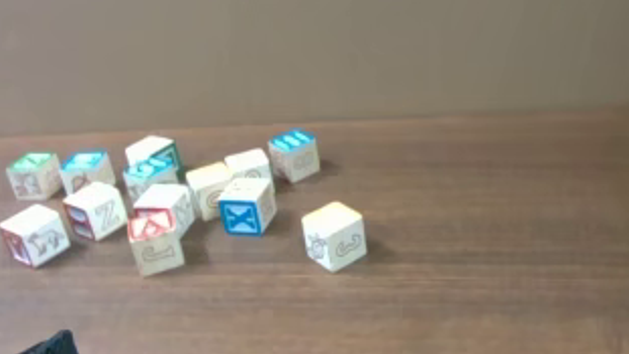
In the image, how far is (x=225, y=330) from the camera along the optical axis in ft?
1.292

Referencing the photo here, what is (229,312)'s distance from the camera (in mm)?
408

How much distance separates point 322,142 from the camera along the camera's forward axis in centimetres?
59.8

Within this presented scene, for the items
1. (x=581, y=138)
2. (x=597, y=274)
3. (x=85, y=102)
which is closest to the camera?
(x=597, y=274)

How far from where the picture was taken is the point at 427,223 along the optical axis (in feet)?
1.500

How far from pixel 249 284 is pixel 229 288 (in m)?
0.013

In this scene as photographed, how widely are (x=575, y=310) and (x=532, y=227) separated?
0.085 metres

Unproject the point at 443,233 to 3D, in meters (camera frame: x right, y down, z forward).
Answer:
(0.089, 0.038, 0.444)

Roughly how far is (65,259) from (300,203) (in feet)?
0.553

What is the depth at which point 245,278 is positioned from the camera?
1.432ft

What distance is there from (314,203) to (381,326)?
152 millimetres

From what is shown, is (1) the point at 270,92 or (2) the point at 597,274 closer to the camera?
(2) the point at 597,274

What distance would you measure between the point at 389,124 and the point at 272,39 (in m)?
0.136

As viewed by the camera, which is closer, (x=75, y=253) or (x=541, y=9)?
(x=75, y=253)

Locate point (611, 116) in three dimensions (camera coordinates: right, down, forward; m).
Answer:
(0.269, -0.054, 0.563)

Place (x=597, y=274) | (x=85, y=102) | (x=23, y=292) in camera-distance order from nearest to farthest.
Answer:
(x=597, y=274) < (x=23, y=292) < (x=85, y=102)

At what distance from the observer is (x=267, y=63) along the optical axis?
2.080 ft

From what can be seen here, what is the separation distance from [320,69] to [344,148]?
91mm

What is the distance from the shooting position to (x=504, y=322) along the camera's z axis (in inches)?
14.17

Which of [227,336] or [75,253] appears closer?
[227,336]

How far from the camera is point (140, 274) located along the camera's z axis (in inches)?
18.06

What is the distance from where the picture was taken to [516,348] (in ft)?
1.117

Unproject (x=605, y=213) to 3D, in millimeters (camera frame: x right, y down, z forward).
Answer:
(201, 26, 432)
